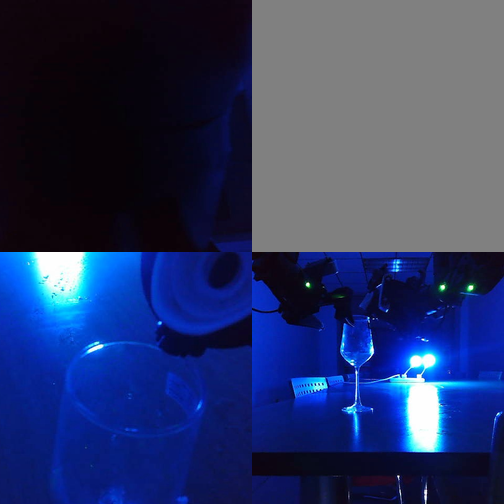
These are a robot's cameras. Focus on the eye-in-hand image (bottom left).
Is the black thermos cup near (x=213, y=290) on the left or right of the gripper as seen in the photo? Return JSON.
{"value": "right"}
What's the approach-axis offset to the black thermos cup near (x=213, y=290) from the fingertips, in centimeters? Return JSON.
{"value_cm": 2.8}
